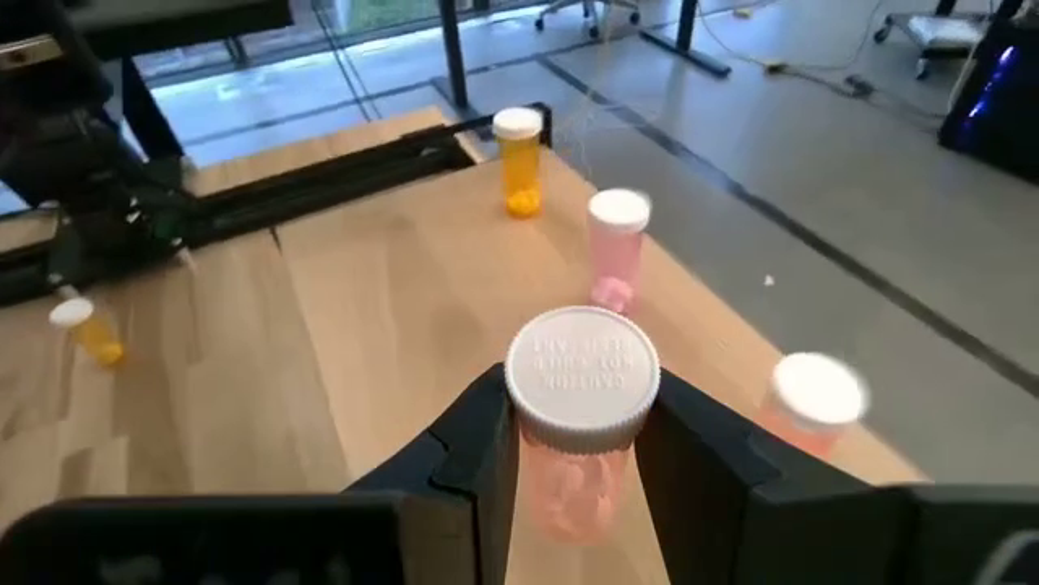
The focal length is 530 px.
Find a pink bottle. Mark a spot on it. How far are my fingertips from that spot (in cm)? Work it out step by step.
Where the fingertips would meet: at (580, 381), depth: about 10.9 cm
Pink bottle: at (582, 364), depth: about 8.5 cm
Ahead = object depth - fingertip depth = 8.5 - 10.9 = -2.4 cm
Right of the fingertips: about -0.2 cm
Down from the fingertips: about -0.7 cm
Distance = sqrt(ahead^2 + right^2 + down^2) = sqrt((-2.4)^2 + (-0.2)^2 + (-0.7)^2) = 2.5 cm
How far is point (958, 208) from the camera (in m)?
1.882
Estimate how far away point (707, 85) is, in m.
2.709
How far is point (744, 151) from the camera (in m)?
2.233
